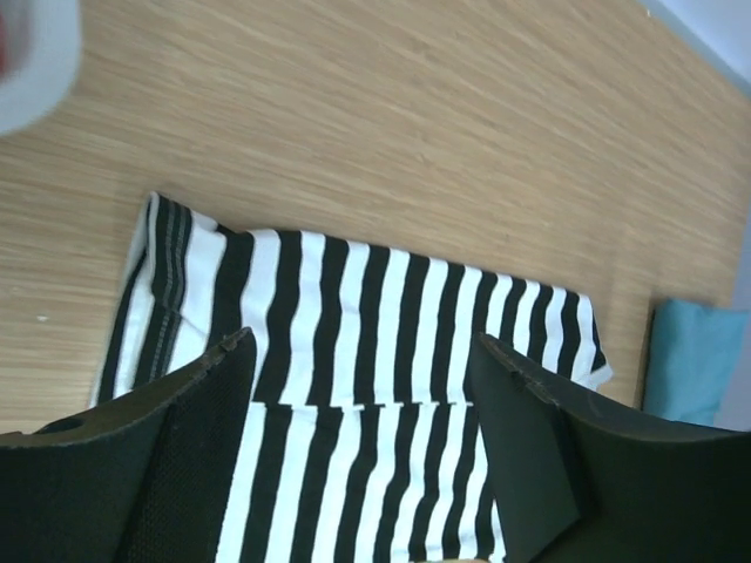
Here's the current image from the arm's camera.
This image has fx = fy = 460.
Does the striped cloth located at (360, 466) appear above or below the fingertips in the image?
In the image, the striped cloth located at (360, 466) is below the fingertips.

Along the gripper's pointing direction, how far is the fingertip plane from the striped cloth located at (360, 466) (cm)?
Ignoring sideways offset, the striped cloth located at (360, 466) is ahead of the fingertips along the gripper's axis by 3.9cm.

